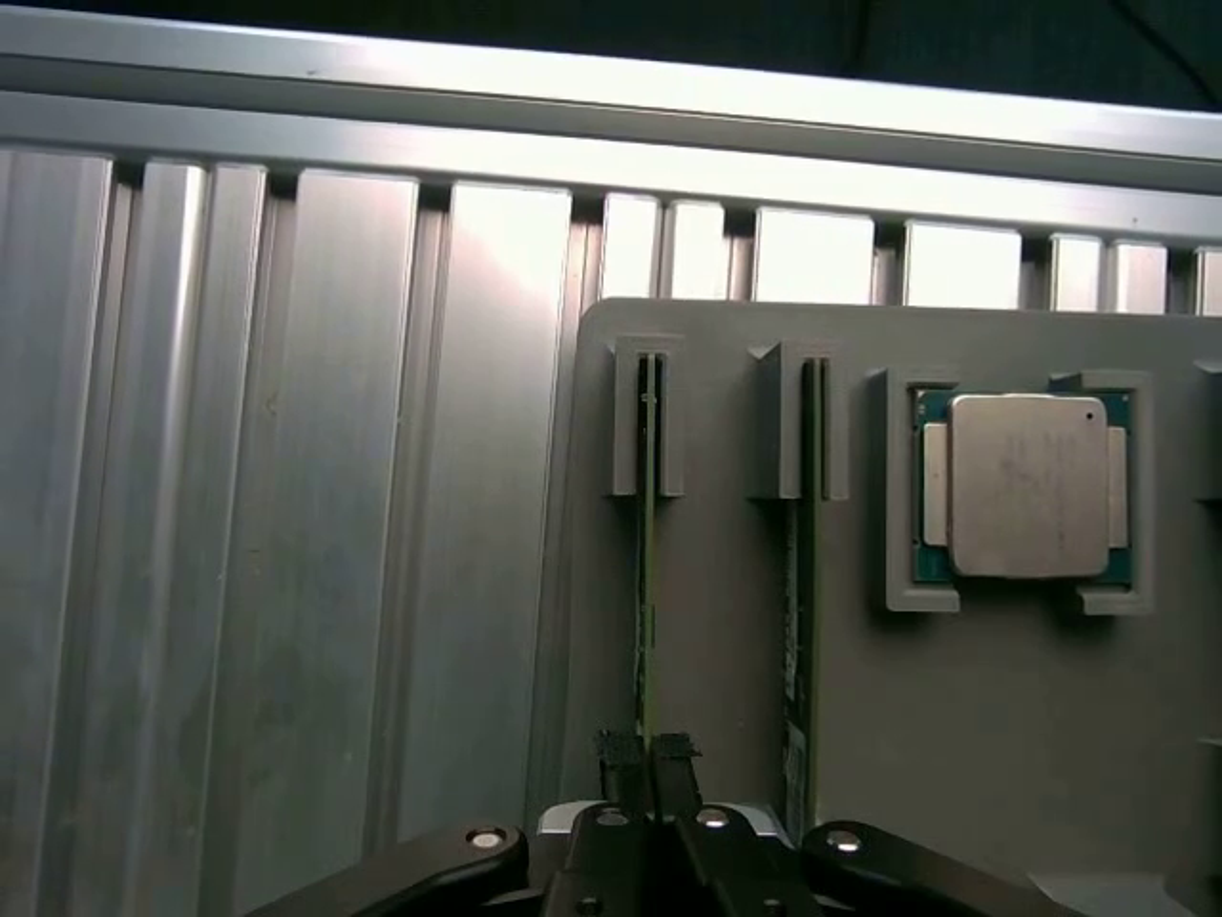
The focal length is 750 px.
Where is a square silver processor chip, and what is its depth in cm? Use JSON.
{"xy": [1028, 453], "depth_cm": 17.3}
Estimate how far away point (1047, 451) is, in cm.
17.3
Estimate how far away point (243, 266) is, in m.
0.193
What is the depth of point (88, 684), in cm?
18.7
